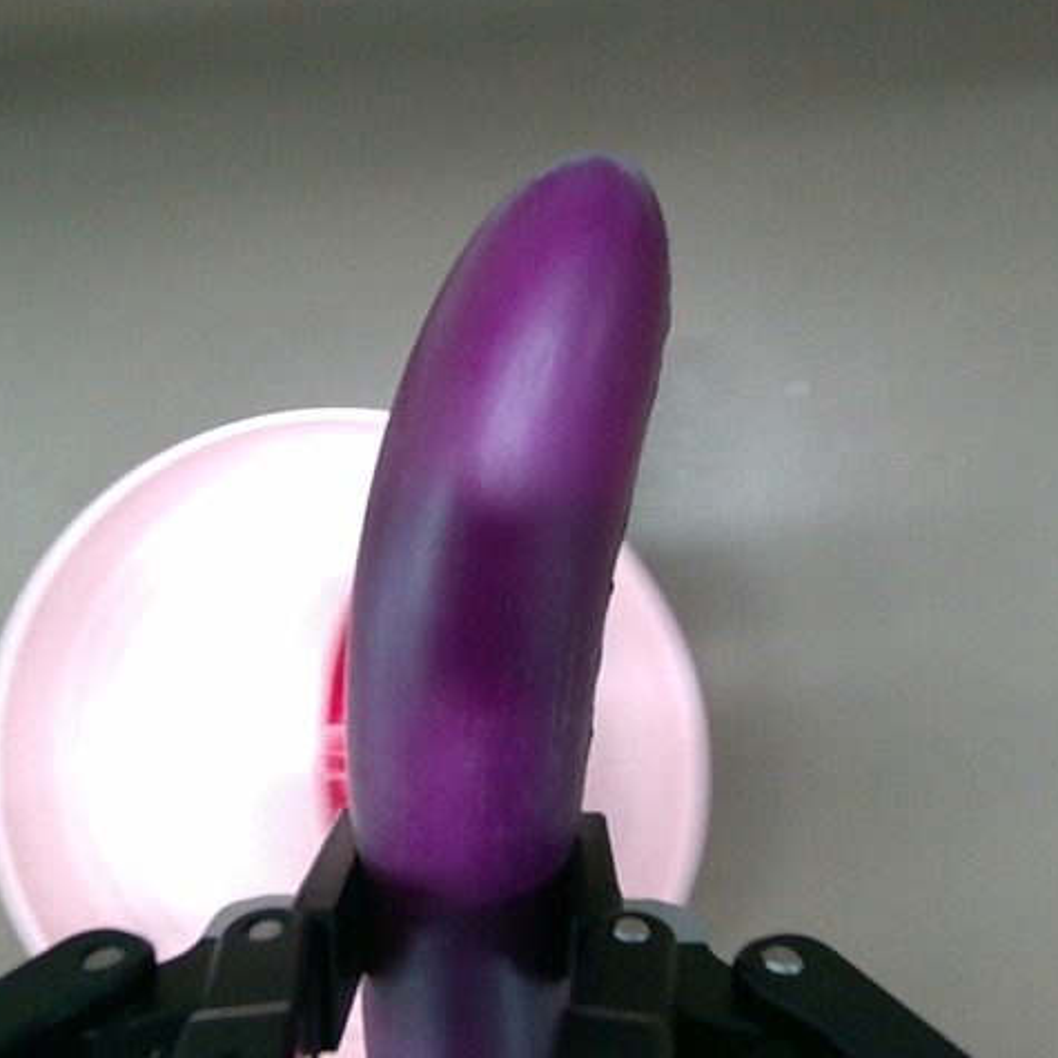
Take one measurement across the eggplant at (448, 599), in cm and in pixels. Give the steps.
Actual size ~ 3.2 cm
Opposite edges: (355, 585), (602, 624)
Size in pixels = sqrt((602 - 355)**2 + (624 - 585)**2) = 250 px
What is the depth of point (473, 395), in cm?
10.0
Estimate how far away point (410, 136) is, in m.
0.26
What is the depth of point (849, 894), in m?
0.26
